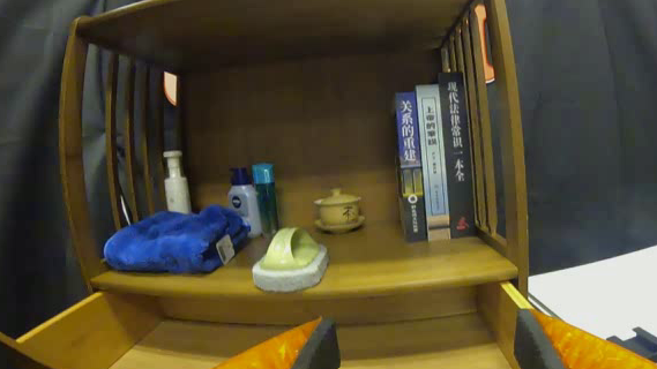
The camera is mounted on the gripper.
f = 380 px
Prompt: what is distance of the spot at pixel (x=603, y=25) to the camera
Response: 93.8 centimetres

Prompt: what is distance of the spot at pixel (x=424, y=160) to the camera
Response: 52.9 centimetres

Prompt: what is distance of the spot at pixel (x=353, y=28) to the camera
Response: 56.2 centimetres

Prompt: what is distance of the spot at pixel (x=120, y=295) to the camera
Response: 46.4 centimetres

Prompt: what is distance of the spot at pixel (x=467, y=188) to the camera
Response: 52.1 centimetres

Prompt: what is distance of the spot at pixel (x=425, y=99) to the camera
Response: 52.2 centimetres

